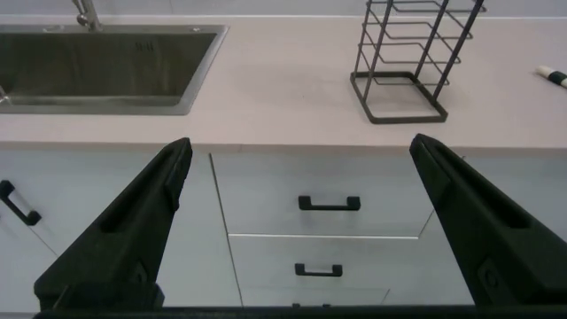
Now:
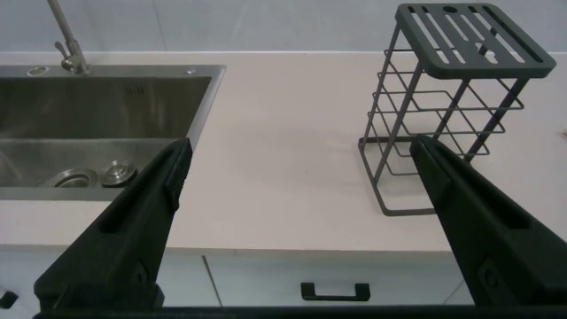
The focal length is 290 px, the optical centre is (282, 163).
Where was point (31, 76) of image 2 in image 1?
[47, 32]
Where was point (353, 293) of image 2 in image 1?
[345, 204]
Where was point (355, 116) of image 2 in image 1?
[348, 60]
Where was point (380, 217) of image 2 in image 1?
[367, 124]
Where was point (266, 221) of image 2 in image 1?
[267, 126]
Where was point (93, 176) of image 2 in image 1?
hidden
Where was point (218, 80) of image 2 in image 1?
[222, 36]
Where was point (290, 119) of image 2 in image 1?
[288, 61]
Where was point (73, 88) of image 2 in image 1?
[86, 44]
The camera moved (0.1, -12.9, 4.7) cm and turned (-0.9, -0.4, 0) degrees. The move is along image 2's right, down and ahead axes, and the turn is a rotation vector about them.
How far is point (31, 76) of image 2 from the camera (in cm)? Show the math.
Match in image 1: (47, 32)
Lens distortion: small
With the camera's turn undone = (47, 32) rotated by (0.9, 0.4, 0) degrees = (49, 27)
Shift in y = 27 - 76 = -49 px
Pixels from centre = 27 - 163 = -136 px
Depth = (focal length · move down - pixels from centre · move ahead) / shift = (290 · (-12.9) - (-136) · 4.7) / (-49) = (-3741 - (-639.2)) / (-49) = -3101.8 / (-49) = 63.3 cm
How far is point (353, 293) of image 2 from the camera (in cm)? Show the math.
Match in image 1: (345, 204)
Lens distortion: small
With the camera's turn undone = (345, 204) rotated by (0.9, 0.4, 0) degrees = (347, 199)
Shift in y = 199 - 293 = -94 px
Pixels from centre = 199 - 163 = 36 px
Depth = (focal length · move down - pixels from centre · move ahead) / shift = (290 · (-12.9) - 36 · 4.7) / (-94) = (-3741 - 169.2) / (-94) = -3910.2 / (-94) = 41.6 cm
